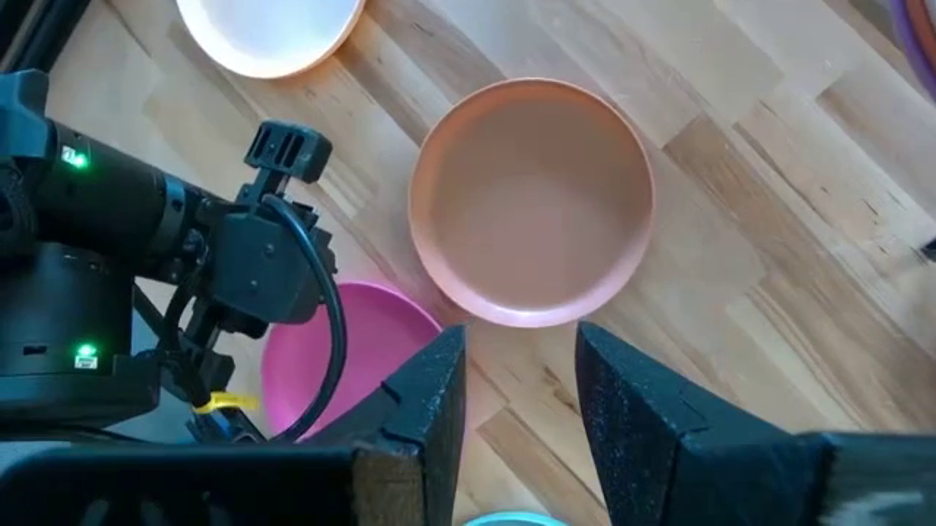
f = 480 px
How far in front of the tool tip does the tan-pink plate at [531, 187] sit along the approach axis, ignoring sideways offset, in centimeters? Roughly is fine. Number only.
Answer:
27
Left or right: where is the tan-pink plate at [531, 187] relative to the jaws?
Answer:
right
